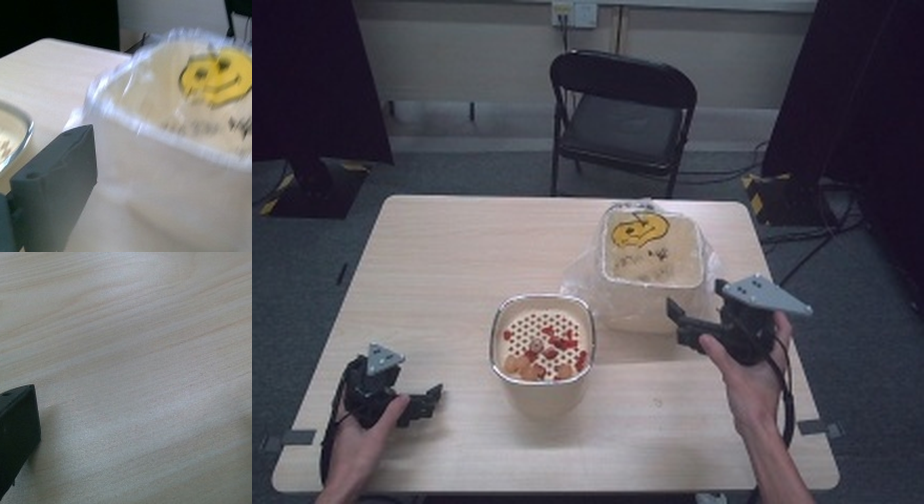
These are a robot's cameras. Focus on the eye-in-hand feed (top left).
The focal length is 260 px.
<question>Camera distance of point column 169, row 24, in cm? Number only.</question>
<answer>177.3</answer>
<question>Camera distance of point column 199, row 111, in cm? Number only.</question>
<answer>33.2</answer>
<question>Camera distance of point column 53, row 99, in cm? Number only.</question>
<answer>49.9</answer>
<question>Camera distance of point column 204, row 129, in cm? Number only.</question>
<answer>34.8</answer>
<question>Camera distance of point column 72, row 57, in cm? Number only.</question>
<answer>62.9</answer>
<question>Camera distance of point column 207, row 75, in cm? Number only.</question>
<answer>29.4</answer>
